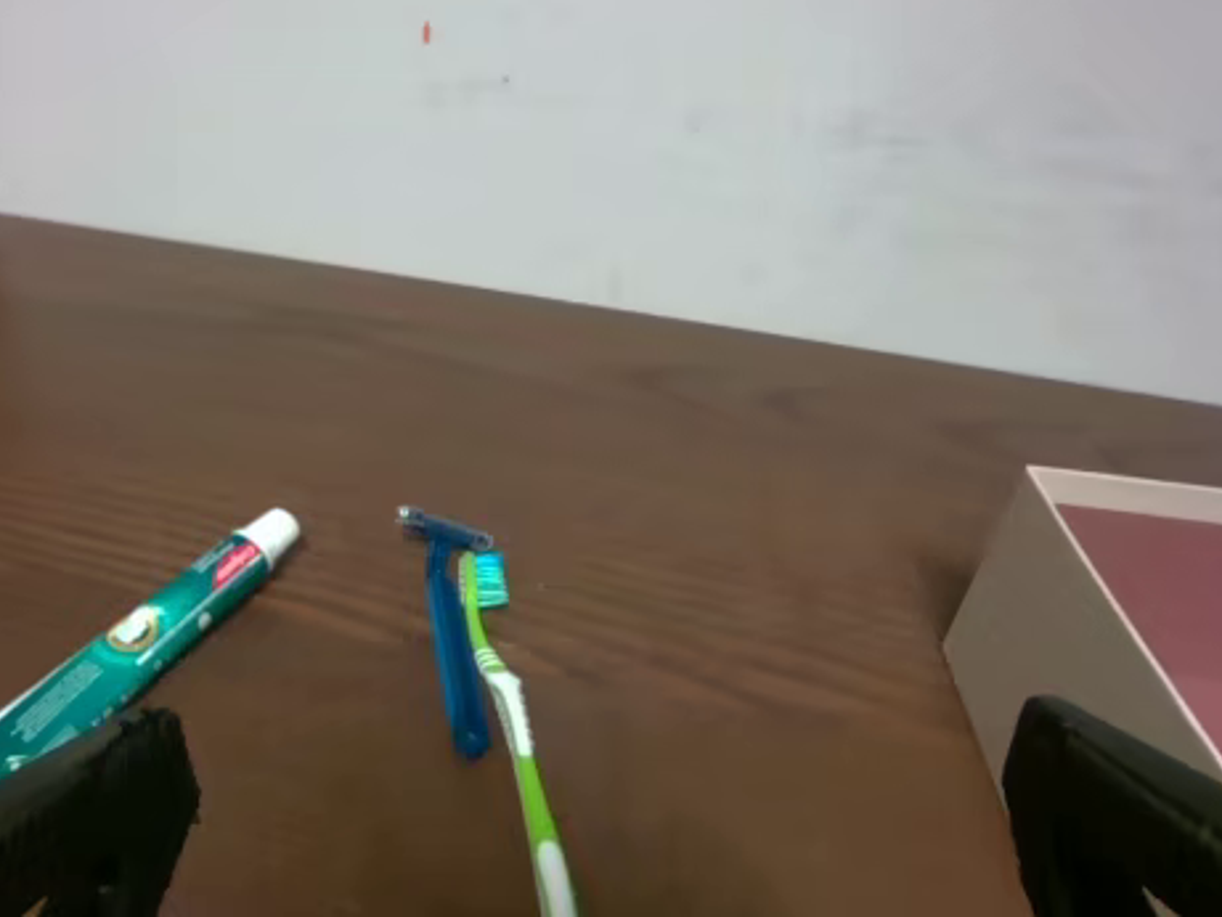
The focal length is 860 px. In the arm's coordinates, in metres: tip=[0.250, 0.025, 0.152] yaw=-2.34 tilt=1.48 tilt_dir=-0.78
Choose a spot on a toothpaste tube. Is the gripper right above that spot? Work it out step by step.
Toothpaste tube: at (104, 677)
Going straight down, the gripper lands: below the image
Error right in the image ≈ -0.138 m
Error up in the image ≈ 0.138 m
Image right, in the arm's axes = (cos(yaw), sin(yaw)) = (cos(-2.34), sin(-2.34)) = (-0.696, -0.718)
Image up, in the arm's axes = (-sin(yaw), cos(yaw)) = (0.718, -0.696)
Move = error right * image right + error up * image up = -0.138 * (-0.696, -0.718) + 0.138 * (0.718, -0.696) = (0.195, 0.003) m
Goal = tip + move = (0.250, 0.025) + (0.195, 0.003) = (0.445, 0.028) m
Distance to move = sqrt(0.195^2 + 0.003^2) = 0.195 m
Lined up (within 0.02 m)? 0.195 >= 0.02, so no
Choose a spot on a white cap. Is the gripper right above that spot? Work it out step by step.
White cap: at (274, 531)
Going straight down, the gripper lands: below the image
Error right in the image ≈ -0.104 m
Error up in the image ≈ 0.212 m
Image right, in the arm's axes = (cos(yaw), sin(yaw)) = (cos(-2.34), sin(-2.34)) = (-0.696, -0.718)
Image up, in the arm's axes = (-sin(yaw), cos(yaw)) = (0.718, -0.696)
Move = error right * image right + error up * image up = -0.104 * (-0.696, -0.718) + 0.212 * (0.718, -0.696) = (0.225, -0.073) m
Goal = tip + move = (0.250, 0.025) + (0.225, -0.073) = (0.475, -0.048) m
Distance to move = sqrt(0.225^2 + (-0.073)^2) = 0.237 m
Lined up (within 0.02 m)? 0.237 >= 0.02, so no
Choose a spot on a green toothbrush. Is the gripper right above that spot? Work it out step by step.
Green toothbrush: at (481, 568)
Going straight down, the gripper lands: below the image
Error right in the image ≈ -0.020 m
Error up in the image ≈ 0.212 m
Image right, in the arm's axes = (cos(yaw), sin(yaw)) = (cos(-2.34), sin(-2.34)) = (-0.696, -0.718)
Image up, in the arm's axes = (-sin(yaw), cos(yaw)) = (0.718, -0.696)
Move = error right * image right + error up * image up = -0.020 * (-0.696, -0.718) + 0.212 * (0.718, -0.696) = (0.166, -0.133) m
Goal = tip + move = (0.250, 0.025) + (0.166, -0.133) = (0.416, -0.108) m
Distance to move = sqrt(0.166^2 + (-0.133)^2) = 0.213 m
Lined up (within 0.02 m)? 0.213 >= 0.02, so no
